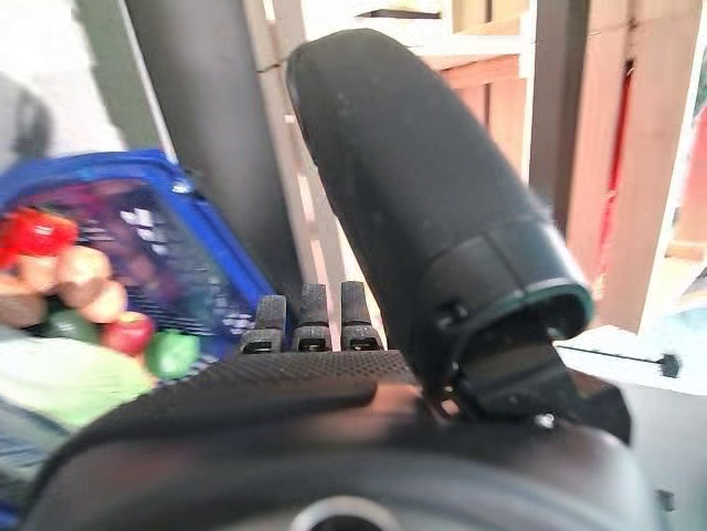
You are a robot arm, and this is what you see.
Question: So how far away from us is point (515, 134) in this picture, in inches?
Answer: approximately 20 in

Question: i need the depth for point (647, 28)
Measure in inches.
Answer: approximately 15 in

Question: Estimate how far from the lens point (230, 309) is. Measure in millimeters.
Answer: approximately 411 mm

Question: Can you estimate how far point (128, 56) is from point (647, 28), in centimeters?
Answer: approximately 65 cm

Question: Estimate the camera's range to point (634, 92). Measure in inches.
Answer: approximately 16 in

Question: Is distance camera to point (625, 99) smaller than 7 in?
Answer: no

